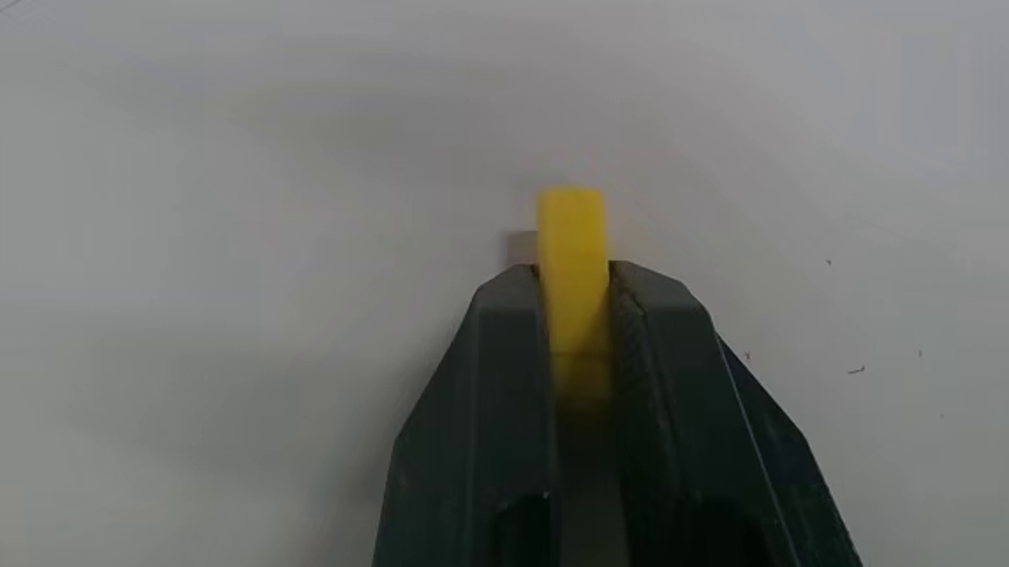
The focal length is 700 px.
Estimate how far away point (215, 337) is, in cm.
9.7
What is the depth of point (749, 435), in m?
0.064
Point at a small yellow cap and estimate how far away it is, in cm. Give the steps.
Location: (573, 252)
Edge pixels: (570, 185), (575, 416)
Size in the image = √((575 − 570)² + (416 − 185)²) = 231 px
True size ≈ 3.1 cm
Depth = focal length × true size ÷ size in the image = 700 × 3.1 ÷ 231 = 9.4 cm
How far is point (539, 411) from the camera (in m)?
0.065
